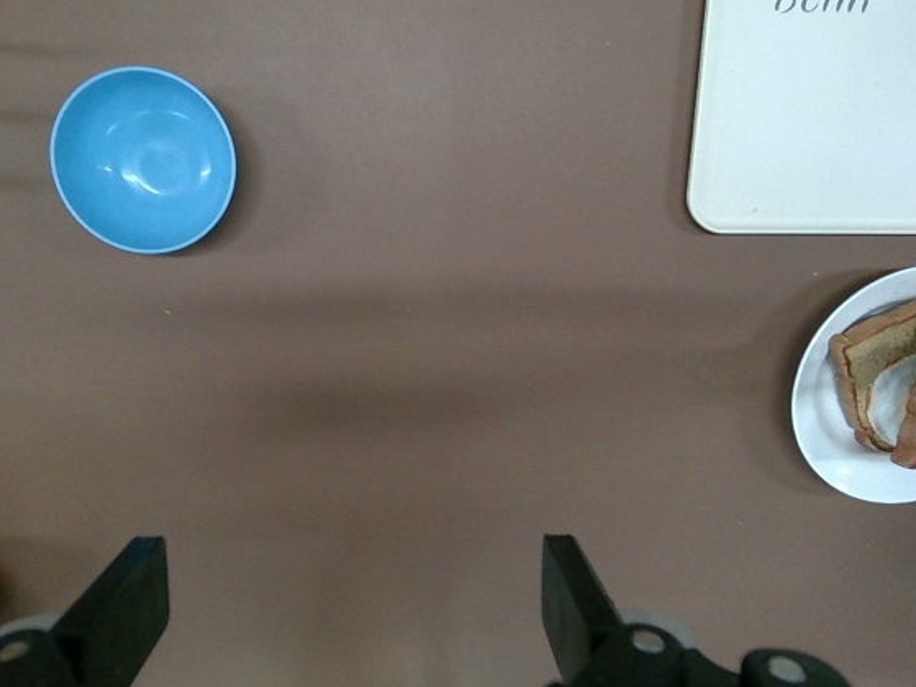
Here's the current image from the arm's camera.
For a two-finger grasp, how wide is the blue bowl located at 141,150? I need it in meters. 0.131 meters.
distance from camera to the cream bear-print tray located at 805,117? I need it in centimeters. 52.6 centimeters.
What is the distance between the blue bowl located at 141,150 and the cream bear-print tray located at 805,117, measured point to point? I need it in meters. 0.545 meters.
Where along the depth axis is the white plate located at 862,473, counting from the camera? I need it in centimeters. 58.2 centimeters.
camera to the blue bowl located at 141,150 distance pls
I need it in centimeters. 50.0 centimeters.
